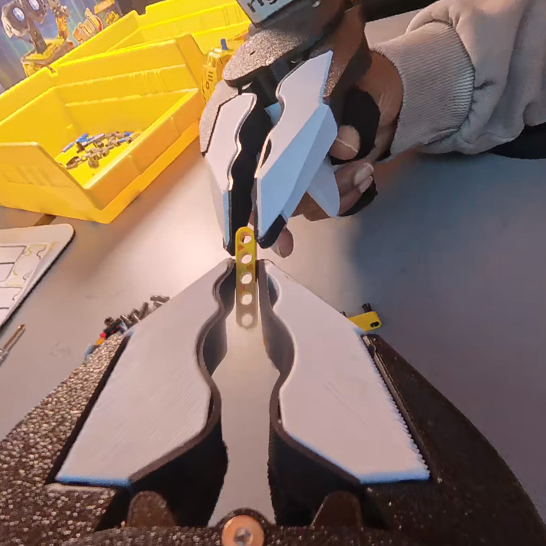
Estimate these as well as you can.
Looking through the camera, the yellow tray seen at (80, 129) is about 62.0 cm away.
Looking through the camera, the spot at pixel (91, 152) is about 54.5 cm away.
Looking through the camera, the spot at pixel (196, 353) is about 8.8 cm away.
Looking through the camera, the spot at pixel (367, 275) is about 25.8 cm away.
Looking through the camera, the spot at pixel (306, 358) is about 8.9 cm away.
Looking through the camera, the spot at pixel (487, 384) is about 18.8 cm away.
